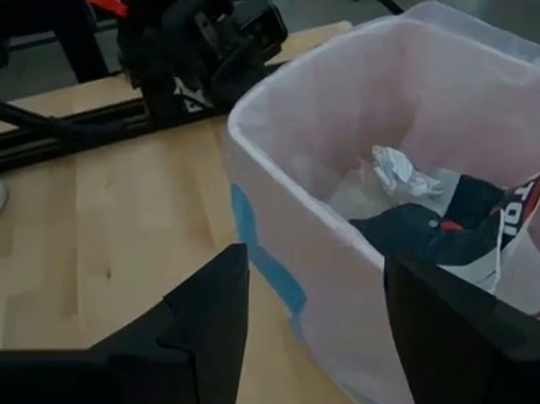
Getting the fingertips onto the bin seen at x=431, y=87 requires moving 9.5 centimetres to the right, 1.8 centimetres up and 20.9 centimetres forward.
